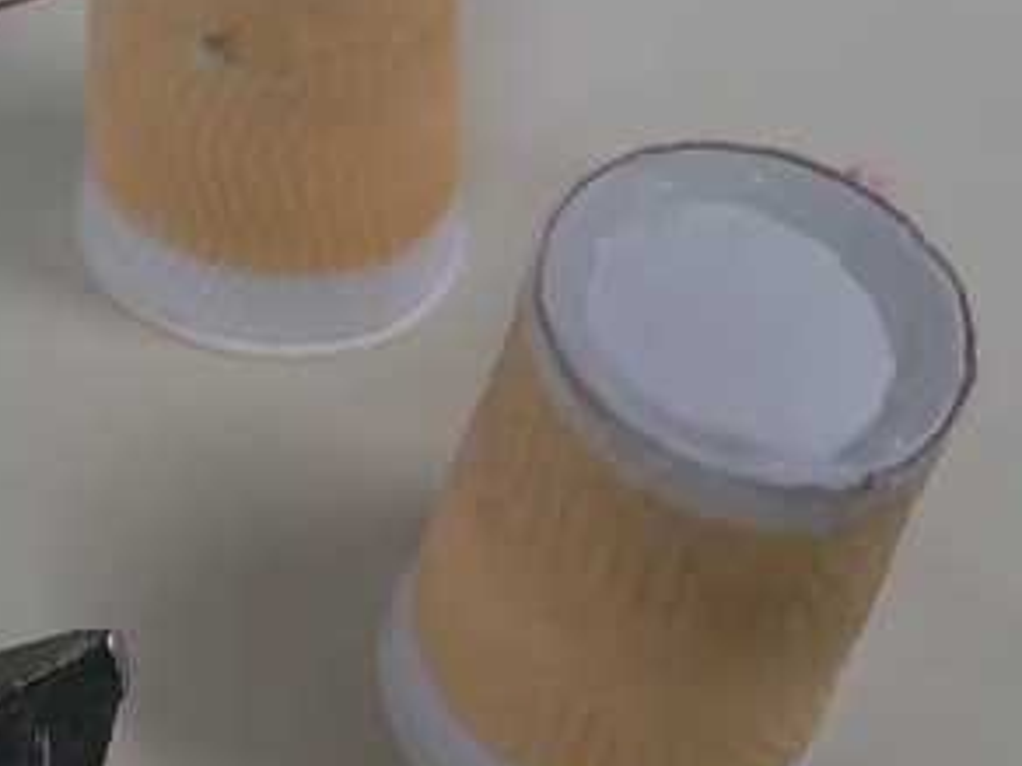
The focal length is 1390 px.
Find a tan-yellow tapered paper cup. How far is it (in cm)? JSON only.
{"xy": [736, 365], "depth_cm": 16.3}
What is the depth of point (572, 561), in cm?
17.2
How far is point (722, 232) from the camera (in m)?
0.172
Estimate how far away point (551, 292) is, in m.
0.163
